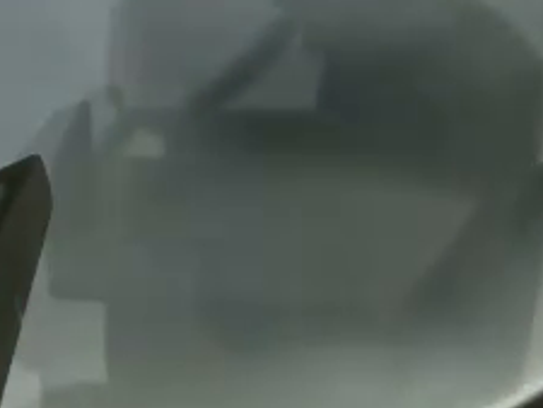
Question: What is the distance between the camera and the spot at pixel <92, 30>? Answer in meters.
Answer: I'd say 0.173 m.

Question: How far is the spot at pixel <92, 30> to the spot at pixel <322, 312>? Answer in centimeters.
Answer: 7.8 cm

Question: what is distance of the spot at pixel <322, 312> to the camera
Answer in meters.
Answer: About 0.166 m.

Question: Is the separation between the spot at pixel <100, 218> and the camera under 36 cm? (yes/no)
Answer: Yes

